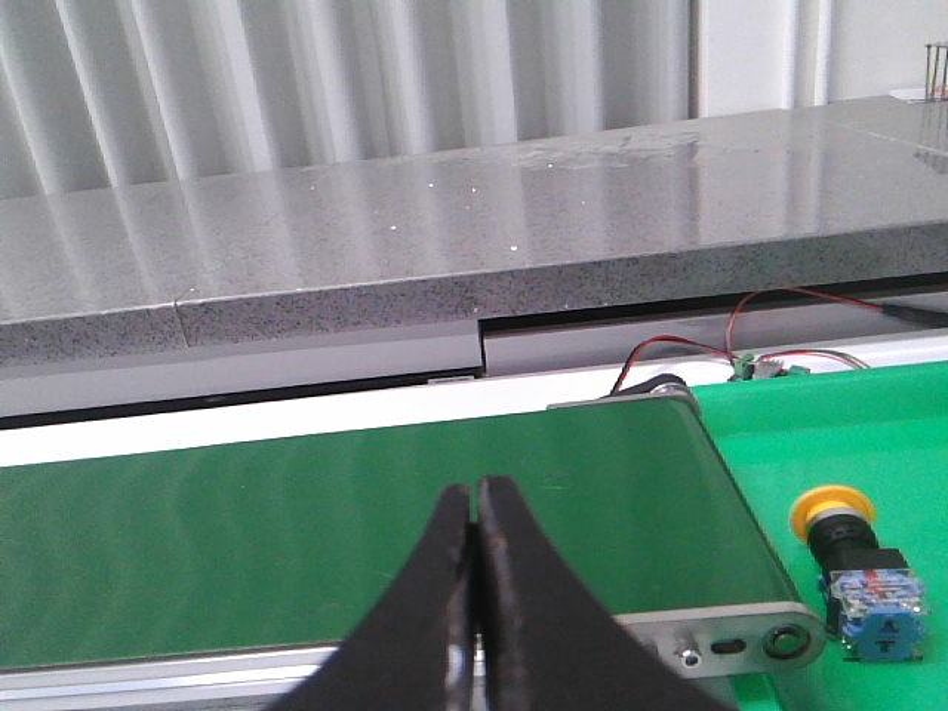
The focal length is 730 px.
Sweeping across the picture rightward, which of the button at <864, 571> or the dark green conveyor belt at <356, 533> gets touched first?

the dark green conveyor belt

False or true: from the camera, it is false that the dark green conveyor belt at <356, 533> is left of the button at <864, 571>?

false

